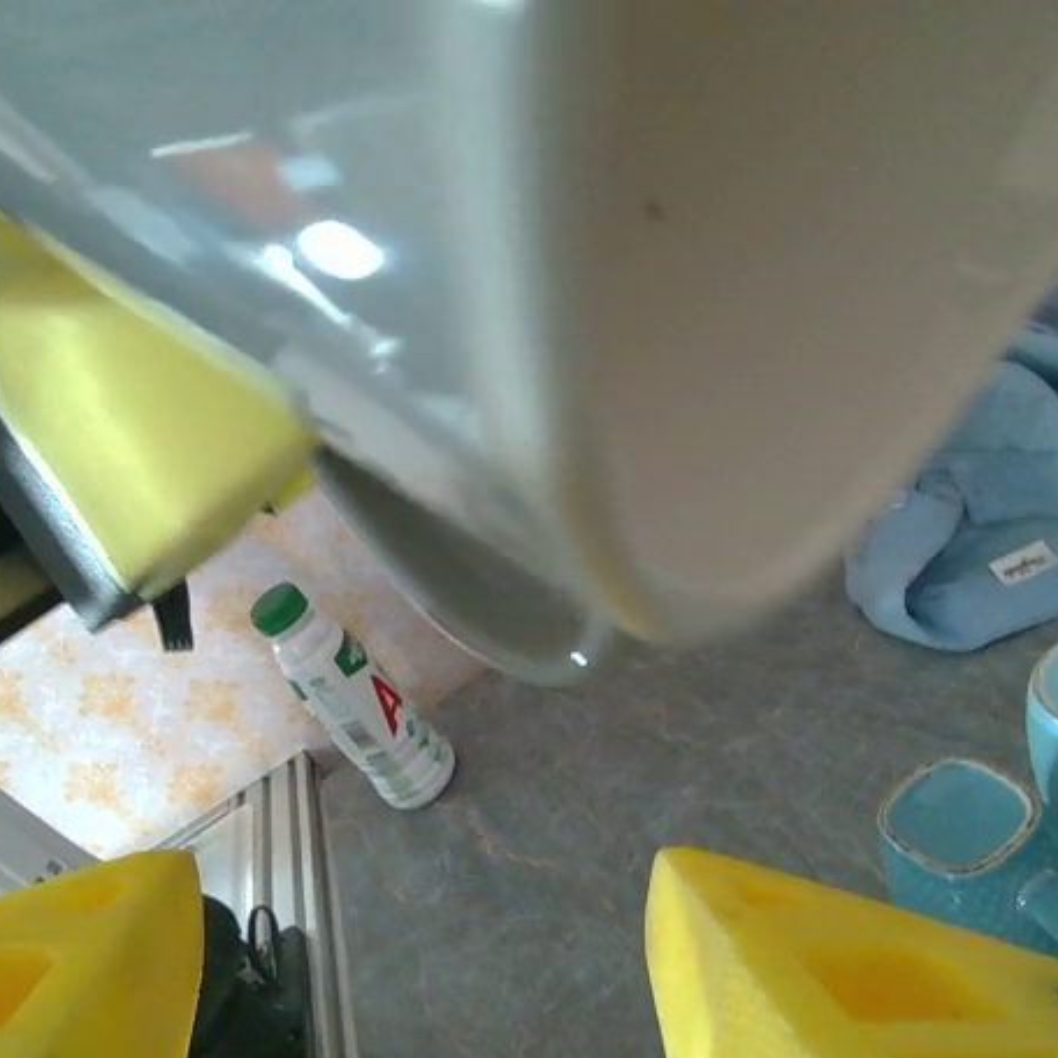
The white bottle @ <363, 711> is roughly 57 millimeters across.
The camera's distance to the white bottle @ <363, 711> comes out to 656 millimeters.
